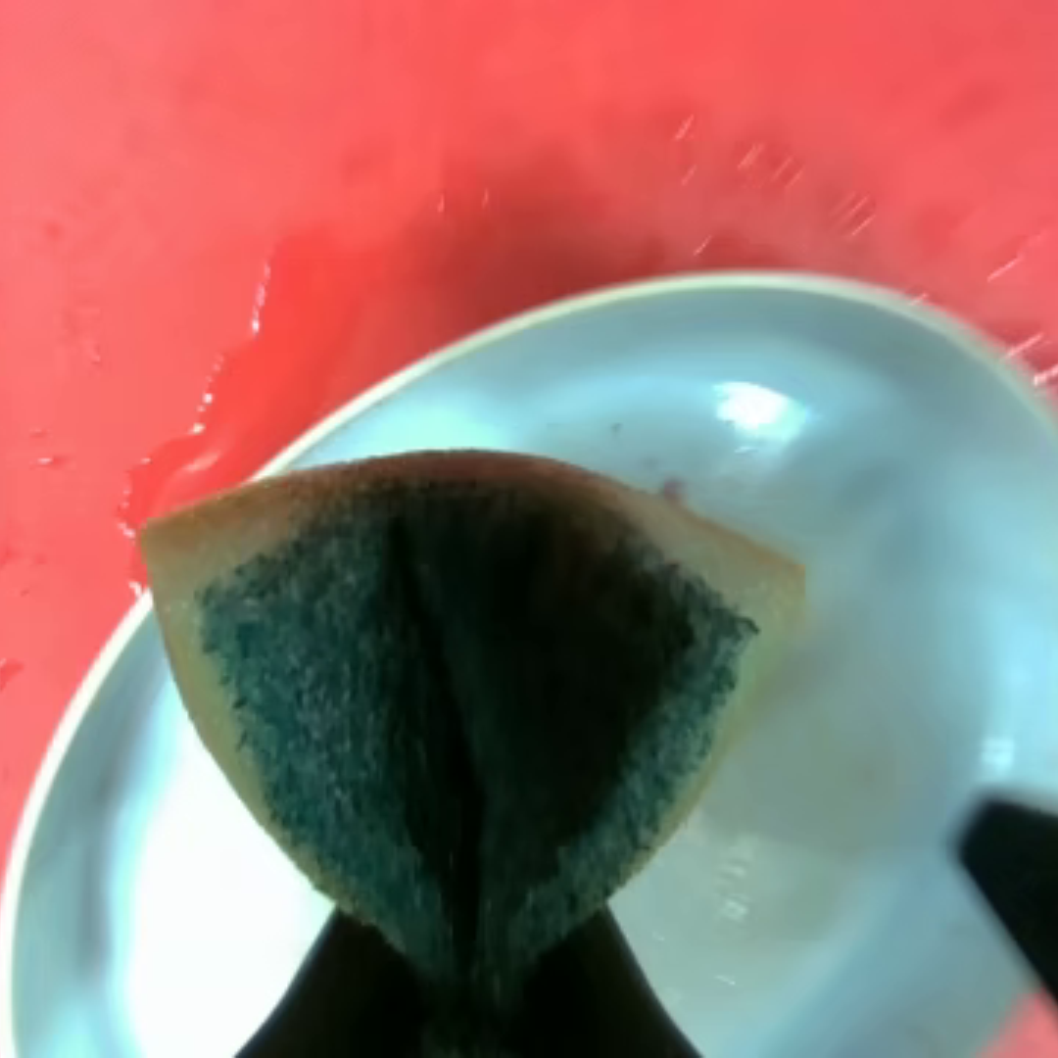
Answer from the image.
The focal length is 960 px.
Query: Confirm or deny: the folded sponge is wider than 2 centimetres.
Result: Yes
Query: Estimate depth: the folded sponge.
Result: About 7.5 centimetres
